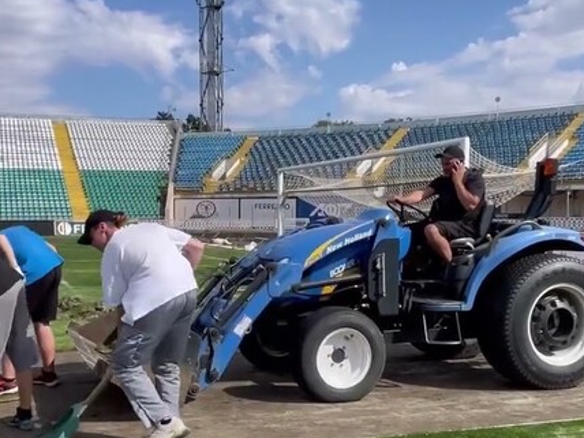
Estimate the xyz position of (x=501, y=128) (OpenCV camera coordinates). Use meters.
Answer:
(10.74, -4.62, 42.18)

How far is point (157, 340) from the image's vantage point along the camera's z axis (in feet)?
15.3

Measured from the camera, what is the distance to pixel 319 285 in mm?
6199

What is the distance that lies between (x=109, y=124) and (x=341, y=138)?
722 inches

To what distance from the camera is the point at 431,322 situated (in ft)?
21.5

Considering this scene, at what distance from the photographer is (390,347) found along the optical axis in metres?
8.67

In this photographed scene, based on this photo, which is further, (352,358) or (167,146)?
(167,146)

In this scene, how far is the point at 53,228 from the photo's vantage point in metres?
44.0

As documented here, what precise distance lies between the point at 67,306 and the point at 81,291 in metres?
3.24

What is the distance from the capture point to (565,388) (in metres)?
6.62

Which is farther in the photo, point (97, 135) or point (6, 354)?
point (97, 135)

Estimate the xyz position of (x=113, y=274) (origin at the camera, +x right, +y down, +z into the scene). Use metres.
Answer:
(-1.07, 0.33, 4.70)

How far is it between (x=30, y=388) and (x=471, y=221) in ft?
12.0

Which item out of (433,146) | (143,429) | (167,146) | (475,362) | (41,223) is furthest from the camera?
(167,146)

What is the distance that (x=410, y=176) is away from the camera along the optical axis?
1596cm

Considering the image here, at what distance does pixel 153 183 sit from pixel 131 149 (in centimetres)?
470

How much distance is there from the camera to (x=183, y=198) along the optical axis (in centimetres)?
4866

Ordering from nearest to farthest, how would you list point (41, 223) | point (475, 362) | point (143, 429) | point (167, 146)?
point (143, 429) < point (475, 362) < point (41, 223) < point (167, 146)

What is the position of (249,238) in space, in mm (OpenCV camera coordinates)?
(-2099, 932, 38729)

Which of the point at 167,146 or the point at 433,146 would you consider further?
the point at 167,146

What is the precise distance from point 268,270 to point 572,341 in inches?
109

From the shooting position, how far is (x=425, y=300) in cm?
639

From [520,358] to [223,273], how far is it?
2465mm
